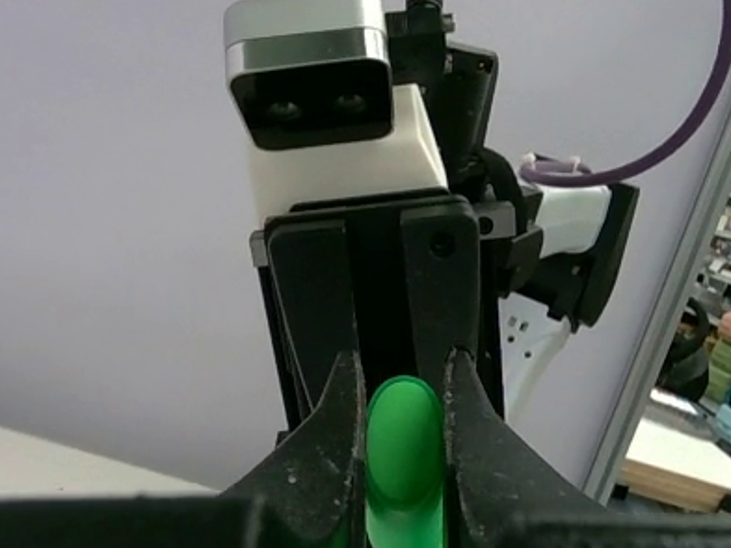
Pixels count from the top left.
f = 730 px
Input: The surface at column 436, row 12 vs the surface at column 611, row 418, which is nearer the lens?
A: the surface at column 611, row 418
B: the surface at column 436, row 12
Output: B
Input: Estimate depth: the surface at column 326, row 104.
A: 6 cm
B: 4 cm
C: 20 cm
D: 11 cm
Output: C
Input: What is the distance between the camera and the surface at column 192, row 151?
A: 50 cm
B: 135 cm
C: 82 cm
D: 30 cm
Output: C
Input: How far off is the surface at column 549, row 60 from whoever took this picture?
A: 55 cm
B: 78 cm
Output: B
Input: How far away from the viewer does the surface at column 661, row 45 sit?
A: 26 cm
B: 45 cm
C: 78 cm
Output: C
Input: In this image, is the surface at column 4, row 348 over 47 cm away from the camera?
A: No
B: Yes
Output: B
